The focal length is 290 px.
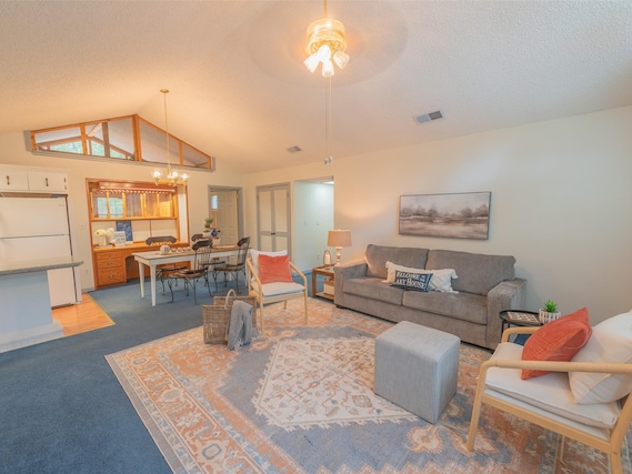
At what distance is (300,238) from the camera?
6.16 m

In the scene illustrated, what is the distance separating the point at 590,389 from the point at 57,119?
614 cm

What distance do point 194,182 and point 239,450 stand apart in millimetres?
5549

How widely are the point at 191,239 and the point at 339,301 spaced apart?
149 inches

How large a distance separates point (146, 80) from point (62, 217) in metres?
2.37

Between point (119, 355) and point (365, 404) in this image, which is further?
point (119, 355)

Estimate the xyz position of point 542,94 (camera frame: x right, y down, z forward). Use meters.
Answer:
(2.16, -1.35, 2.72)

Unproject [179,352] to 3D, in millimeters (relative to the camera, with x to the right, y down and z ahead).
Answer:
(-1320, 1118, 2753)

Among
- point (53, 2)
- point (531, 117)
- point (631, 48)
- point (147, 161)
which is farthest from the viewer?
point (147, 161)

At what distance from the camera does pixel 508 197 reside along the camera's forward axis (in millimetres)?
3332

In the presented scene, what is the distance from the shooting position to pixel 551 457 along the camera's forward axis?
1.57m

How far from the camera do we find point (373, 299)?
3560 millimetres

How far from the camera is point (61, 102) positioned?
3388 mm

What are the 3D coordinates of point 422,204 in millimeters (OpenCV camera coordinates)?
(1485, -447, 3970)

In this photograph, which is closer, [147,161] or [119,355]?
[119,355]

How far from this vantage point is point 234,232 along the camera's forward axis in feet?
23.6

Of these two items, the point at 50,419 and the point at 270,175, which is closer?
the point at 50,419

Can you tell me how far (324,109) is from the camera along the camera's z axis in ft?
12.1

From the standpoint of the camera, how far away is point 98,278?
5.13 m

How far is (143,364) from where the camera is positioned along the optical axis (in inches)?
99.9

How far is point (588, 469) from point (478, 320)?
132 cm

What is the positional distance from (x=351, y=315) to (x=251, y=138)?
3.37m

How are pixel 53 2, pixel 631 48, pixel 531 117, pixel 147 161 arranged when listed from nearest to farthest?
1. pixel 53 2
2. pixel 631 48
3. pixel 531 117
4. pixel 147 161
